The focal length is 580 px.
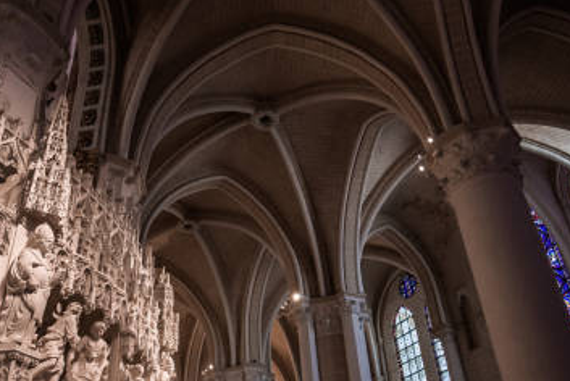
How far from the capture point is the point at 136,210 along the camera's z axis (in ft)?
26.9

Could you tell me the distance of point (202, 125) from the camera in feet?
42.1

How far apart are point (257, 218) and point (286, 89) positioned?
3.39 metres

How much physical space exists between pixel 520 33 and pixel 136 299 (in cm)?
853

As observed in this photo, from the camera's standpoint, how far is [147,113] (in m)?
9.55

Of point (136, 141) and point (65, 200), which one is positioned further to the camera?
point (136, 141)

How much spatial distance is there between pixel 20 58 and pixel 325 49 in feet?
21.4

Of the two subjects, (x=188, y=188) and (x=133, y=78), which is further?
(x=188, y=188)

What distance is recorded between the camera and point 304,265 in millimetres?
13722

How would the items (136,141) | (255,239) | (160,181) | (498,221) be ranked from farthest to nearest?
1. (255,239)
2. (160,181)
3. (136,141)
4. (498,221)

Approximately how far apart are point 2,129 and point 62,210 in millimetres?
802

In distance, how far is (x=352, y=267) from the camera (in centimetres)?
1347

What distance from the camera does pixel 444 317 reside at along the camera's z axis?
16.5 meters

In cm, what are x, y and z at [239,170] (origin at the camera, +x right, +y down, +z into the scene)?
(-111, -49, 1411)

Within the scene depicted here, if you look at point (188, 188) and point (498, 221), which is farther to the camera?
point (188, 188)

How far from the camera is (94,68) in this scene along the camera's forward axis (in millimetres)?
9450

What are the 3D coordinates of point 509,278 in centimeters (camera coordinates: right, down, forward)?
(279, 110, 715)

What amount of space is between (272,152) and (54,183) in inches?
349

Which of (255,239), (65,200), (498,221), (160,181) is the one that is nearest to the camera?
(65,200)

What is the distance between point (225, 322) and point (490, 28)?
11259 millimetres

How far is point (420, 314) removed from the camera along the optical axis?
61.9 feet

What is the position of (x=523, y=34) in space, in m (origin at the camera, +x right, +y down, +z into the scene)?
(4.69, -3.05, 11.42)

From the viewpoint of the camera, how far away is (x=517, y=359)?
6.73 metres
